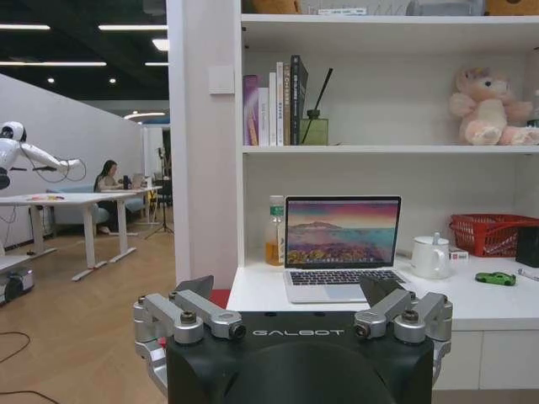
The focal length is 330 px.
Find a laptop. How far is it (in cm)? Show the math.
Pixel: (338, 247)
Opposite edges: (284, 250), (394, 248)
Size in the image = √((394 − 284)² + (250 − 248)²) = 110 px
True size ≈ 29.5 cm
Distance from the camera = focal length × true size ÷ size in the image = 330 × 29.5 ÷ 110 = 88.5 cm
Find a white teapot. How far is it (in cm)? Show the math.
Pixel: (431, 257)
Opposite edges: (430, 236), (430, 279)
Size in the image = 279 − 236 = 43 px
True size ≈ 11.1 cm
Distance from the camera = focal length × true size ÷ size in the image = 330 × 11.1 ÷ 43 = 85.2 cm
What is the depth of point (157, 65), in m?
6.51
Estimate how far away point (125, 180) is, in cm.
535.3
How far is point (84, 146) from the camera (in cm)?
573.6
